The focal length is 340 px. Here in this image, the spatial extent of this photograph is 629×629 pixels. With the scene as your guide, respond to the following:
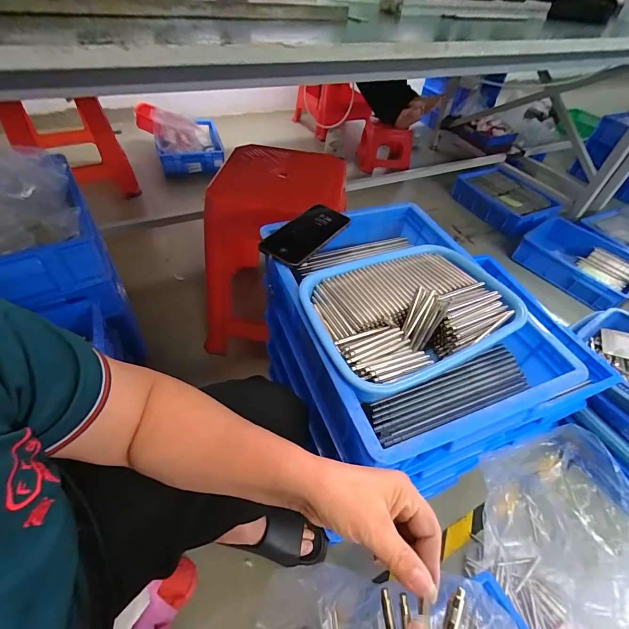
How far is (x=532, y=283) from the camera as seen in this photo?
135.7cm

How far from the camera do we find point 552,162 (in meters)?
2.025

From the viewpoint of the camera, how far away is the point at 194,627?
60.6 centimetres

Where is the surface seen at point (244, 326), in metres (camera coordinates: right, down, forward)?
(-0.183, 0.032, 0.884)

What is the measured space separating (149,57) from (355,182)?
1.161 meters

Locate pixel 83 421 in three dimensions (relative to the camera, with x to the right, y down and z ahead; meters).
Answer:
(-0.181, 0.083, 0.266)

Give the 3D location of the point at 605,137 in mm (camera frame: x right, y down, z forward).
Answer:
(1522, -928, 1780)

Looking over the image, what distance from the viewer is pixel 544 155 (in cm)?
201.1

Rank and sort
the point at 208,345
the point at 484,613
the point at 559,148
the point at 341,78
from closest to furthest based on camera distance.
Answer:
the point at 484,613
the point at 341,78
the point at 208,345
the point at 559,148

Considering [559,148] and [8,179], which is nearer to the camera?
[8,179]

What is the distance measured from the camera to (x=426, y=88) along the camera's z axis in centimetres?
217.0

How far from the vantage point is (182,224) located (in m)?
1.190

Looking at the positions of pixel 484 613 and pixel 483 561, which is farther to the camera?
pixel 483 561

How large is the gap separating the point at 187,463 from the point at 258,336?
22.74 inches

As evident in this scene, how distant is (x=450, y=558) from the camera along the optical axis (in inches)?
28.12

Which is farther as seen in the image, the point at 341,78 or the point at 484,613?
the point at 341,78

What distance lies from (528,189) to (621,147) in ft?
1.326

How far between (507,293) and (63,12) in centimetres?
67.9

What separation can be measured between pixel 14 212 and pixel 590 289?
168.8cm

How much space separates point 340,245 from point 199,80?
33.4 centimetres

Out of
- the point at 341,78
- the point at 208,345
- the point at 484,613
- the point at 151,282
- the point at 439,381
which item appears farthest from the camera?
the point at 151,282

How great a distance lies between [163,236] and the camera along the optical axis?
3.903ft

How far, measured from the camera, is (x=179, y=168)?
1.493m
